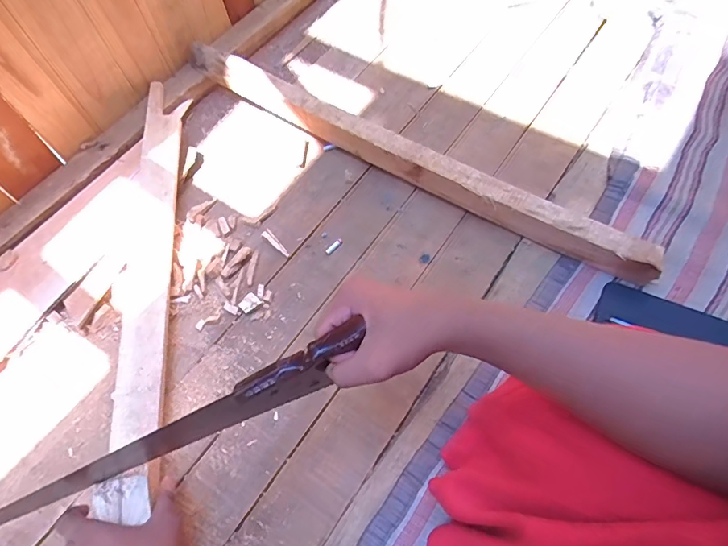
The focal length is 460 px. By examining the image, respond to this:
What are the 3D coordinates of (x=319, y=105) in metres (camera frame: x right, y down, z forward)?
(-0.069, -0.258, 0.705)

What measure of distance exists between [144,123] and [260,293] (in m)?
0.373

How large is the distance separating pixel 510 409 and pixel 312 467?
24.2 centimetres

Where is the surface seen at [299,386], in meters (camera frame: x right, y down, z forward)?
(-0.058, 0.104, 0.419)

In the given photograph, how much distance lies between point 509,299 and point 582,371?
0.839 ft

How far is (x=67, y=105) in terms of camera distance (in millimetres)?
713

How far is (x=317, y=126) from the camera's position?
728mm

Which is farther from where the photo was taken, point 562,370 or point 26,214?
point 26,214

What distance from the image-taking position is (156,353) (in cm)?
57.8

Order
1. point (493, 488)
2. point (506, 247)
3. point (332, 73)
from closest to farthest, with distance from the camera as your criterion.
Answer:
point (493, 488), point (506, 247), point (332, 73)

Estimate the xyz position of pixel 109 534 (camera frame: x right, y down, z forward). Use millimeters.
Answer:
(-237, 243, 427)

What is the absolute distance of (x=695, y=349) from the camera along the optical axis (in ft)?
1.150

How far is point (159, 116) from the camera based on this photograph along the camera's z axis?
2.513 ft

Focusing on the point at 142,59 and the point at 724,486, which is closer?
the point at 724,486

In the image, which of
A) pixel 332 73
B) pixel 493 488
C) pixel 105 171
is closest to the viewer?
pixel 493 488

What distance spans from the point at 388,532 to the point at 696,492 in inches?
11.46

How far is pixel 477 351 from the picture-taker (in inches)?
14.45

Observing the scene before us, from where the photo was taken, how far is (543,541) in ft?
1.131

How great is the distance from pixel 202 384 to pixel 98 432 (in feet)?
0.437

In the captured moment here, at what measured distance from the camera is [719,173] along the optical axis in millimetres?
666

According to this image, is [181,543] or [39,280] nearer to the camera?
[181,543]

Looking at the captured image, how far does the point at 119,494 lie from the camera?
47.5 cm

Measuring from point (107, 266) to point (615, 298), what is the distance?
68.4 centimetres
